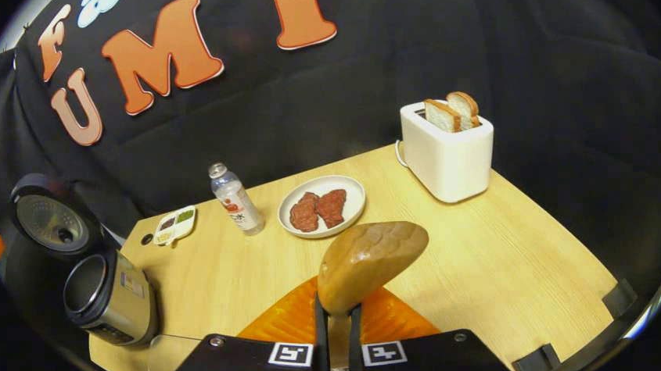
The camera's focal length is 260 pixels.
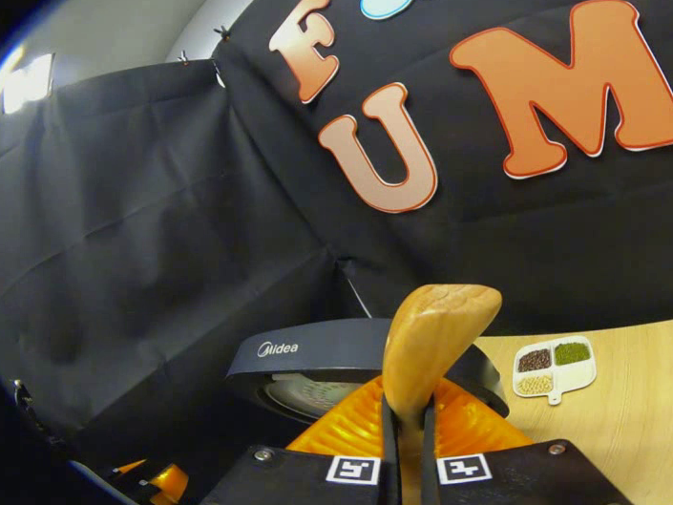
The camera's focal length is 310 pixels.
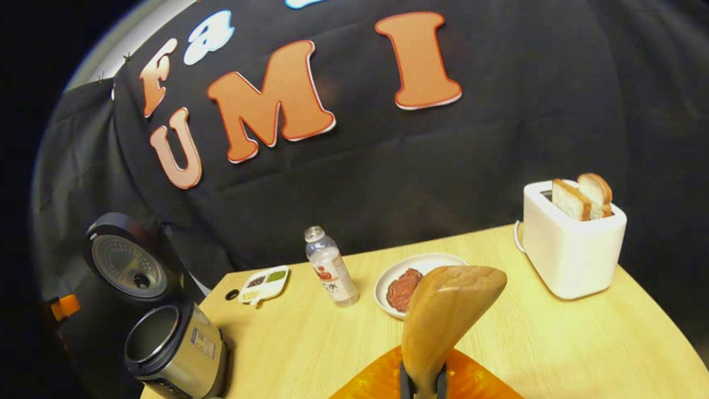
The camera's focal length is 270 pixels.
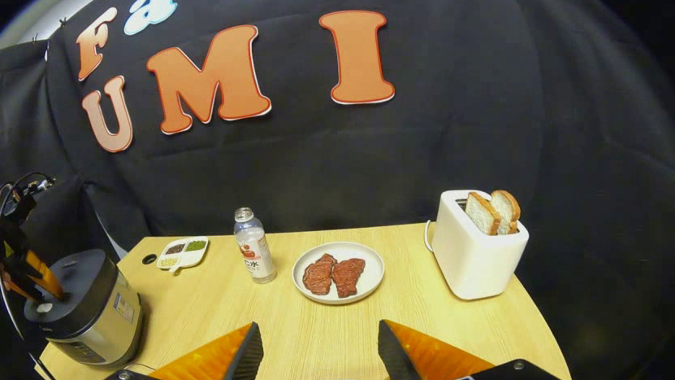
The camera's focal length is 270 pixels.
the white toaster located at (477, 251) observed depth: 15 inches
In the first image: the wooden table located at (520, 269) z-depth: 11 inches
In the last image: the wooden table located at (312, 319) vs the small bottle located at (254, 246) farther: The small bottle
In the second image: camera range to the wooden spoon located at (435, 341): 4 inches
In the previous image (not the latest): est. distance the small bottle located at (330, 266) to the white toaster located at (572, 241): 16 inches
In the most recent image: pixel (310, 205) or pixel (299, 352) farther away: Pixel (310, 205)
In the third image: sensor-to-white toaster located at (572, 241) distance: 11 inches
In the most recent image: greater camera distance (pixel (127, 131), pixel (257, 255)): Pixel (127, 131)
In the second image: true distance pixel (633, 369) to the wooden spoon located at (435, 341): 21 inches
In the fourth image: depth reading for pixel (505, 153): 25 inches
